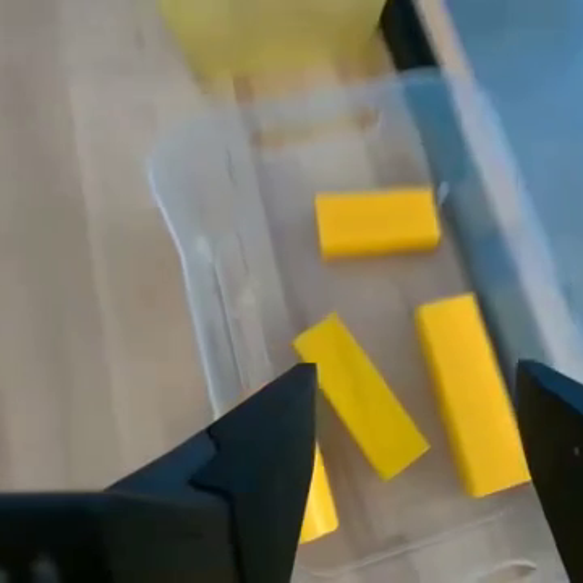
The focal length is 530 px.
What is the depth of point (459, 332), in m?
0.251
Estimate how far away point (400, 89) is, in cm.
31.5
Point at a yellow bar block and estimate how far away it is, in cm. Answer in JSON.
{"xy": [476, 407], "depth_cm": 24.2}
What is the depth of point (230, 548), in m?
0.061
